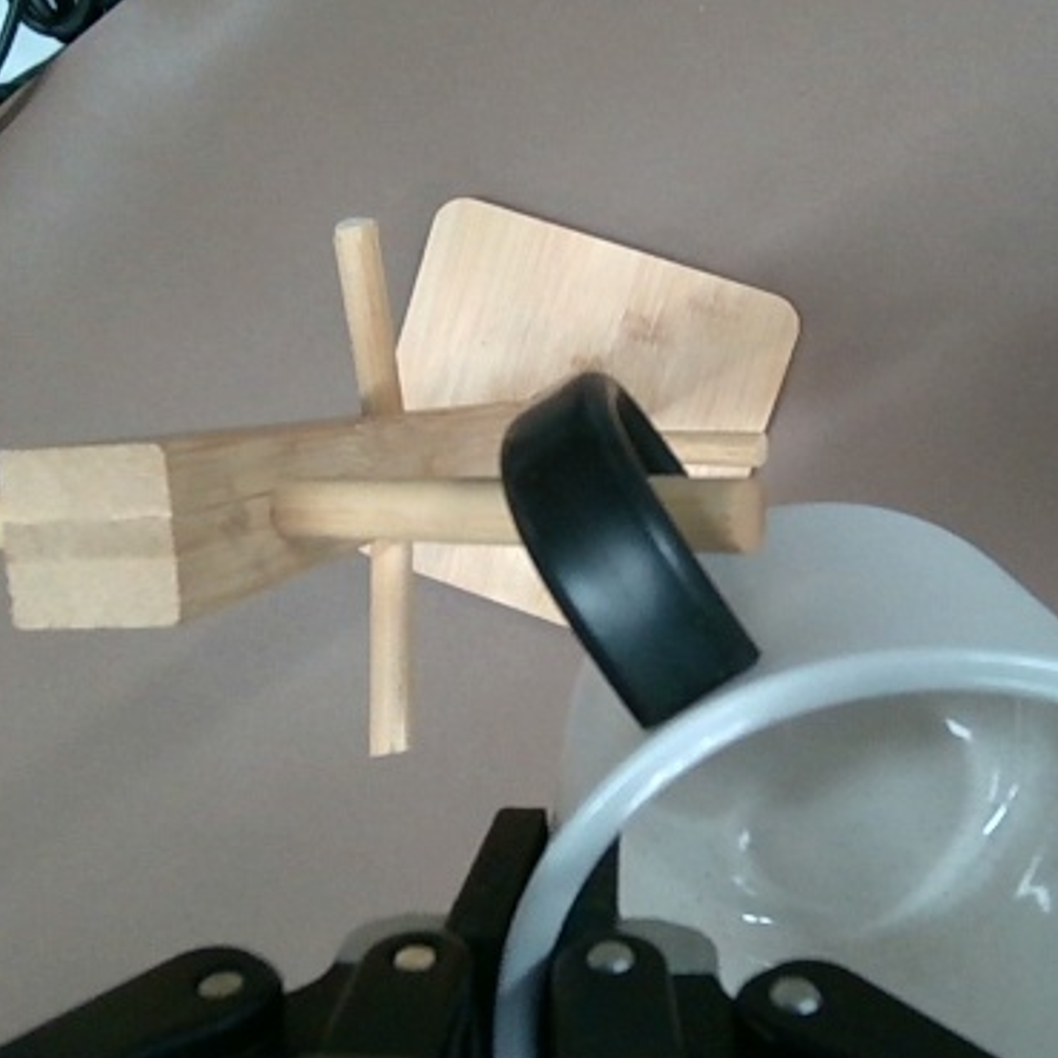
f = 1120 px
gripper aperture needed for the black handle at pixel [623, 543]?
Roughly 1.6 cm
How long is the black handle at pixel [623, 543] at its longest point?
Roughly 3.9 cm
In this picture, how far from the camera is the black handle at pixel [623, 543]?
Roughly 12.0 cm
